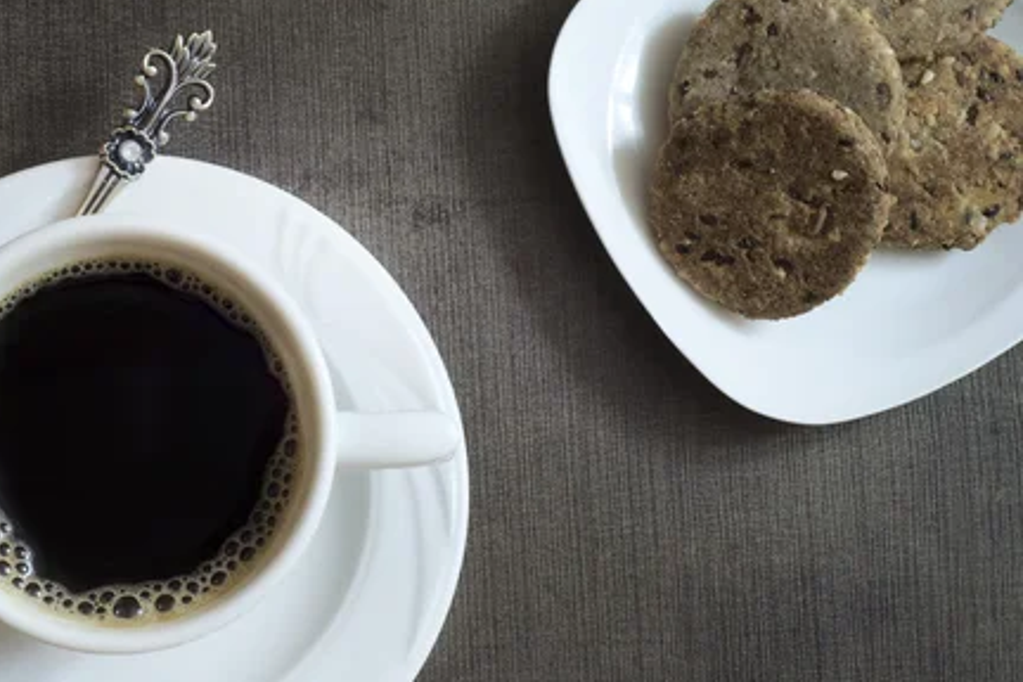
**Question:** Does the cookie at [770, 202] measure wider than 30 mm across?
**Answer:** Yep.

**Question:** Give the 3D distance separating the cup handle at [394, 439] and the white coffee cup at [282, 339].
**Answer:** About 30 mm apart.

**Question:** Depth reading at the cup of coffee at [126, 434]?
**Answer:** About 406 mm.

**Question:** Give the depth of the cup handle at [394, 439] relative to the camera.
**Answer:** It's roughly 385 mm from the lens.

